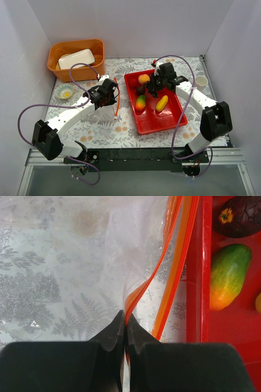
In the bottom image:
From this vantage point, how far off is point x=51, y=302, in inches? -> I'd estimate 10.4 in.
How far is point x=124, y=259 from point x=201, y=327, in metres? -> Just about 0.159 m.
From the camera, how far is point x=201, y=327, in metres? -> 0.229 m.
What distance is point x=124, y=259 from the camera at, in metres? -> 0.269 m.
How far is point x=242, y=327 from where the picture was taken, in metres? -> The depth is 0.328 m.
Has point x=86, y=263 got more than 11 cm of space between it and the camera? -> Yes.
